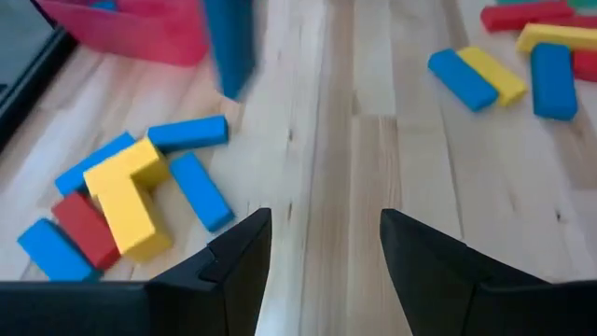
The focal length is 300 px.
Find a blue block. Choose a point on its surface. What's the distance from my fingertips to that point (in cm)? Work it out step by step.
Where the fingertips would meet: at (329, 223), depth ≈ 11.0 cm
Blue block: at (459, 76), depth ≈ 30.3 cm
Ahead = object depth - fingertip depth = 30.3 - 11.0 = 19.3 cm
Right of the fingertips ≈ 15.0 cm
Down from the fingertips ≈ -11.5 cm
Distance = √(ahead² + right² + down²) = √(19.3² + 15.0² + (-11.5)²) = 27.0 cm
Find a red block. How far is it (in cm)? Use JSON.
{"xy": [84, 224], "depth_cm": 25.2}
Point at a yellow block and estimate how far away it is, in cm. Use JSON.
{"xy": [506, 82], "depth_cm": 29.2}
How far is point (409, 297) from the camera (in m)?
0.085
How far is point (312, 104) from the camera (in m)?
0.316
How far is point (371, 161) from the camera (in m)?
0.277
